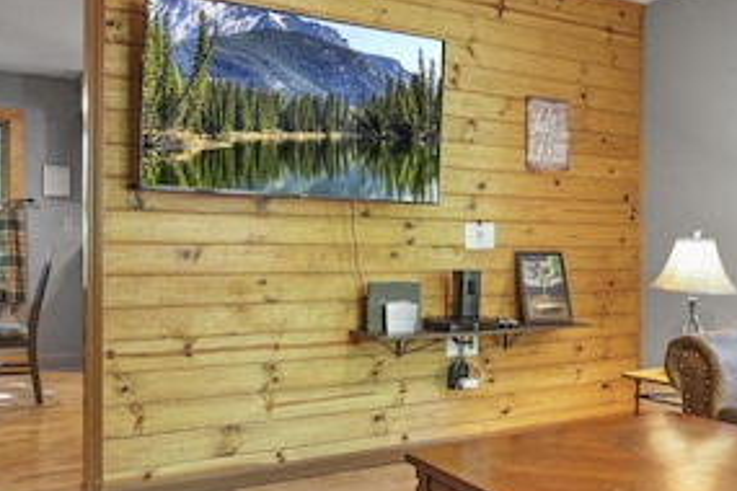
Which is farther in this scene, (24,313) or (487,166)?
(24,313)

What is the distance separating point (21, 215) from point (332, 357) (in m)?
4.01

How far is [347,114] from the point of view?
3487mm

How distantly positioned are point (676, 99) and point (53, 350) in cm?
530

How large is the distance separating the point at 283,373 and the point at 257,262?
20.1 inches

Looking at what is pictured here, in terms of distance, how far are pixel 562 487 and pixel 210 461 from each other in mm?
1971

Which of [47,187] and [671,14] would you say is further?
[47,187]

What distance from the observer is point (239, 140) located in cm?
327

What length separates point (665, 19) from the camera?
4344 mm

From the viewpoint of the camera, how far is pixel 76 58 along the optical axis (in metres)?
6.08

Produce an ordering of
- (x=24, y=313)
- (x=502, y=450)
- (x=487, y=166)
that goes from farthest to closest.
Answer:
1. (x=24, y=313)
2. (x=487, y=166)
3. (x=502, y=450)

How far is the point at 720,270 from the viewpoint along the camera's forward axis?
3409 millimetres

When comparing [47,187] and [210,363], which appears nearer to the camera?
[210,363]

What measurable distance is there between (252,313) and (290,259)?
29 centimetres

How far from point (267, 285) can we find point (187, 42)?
1056mm

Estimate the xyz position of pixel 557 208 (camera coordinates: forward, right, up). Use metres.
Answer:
(4.19, 1.06, 0.20)

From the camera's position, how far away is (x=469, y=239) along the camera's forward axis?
154 inches

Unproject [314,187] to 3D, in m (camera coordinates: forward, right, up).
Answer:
(3.43, -0.23, 0.25)

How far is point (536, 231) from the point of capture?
4.12 metres

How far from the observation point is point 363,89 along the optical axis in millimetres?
3513

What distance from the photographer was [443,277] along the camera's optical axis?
3845mm

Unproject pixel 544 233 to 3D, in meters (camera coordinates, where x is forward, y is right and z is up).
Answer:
(4.15, 0.98, 0.06)

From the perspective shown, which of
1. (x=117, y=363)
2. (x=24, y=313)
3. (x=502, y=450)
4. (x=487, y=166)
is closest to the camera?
(x=502, y=450)
